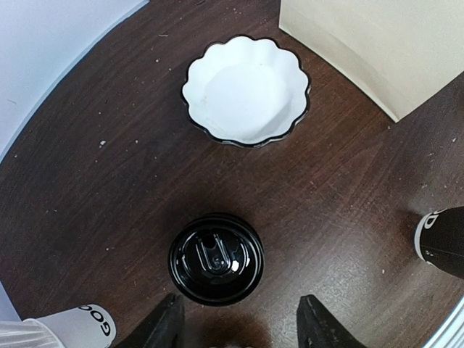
Before approaching the paper cup seen at (88, 326), the arm must first move 176 millimetres left and 155 millimetres down.
The distance separating the black lid from the fingertips is 138 millimetres.
The distance between the lens and the paper cup seen at (88, 326) is 212 millimetres.
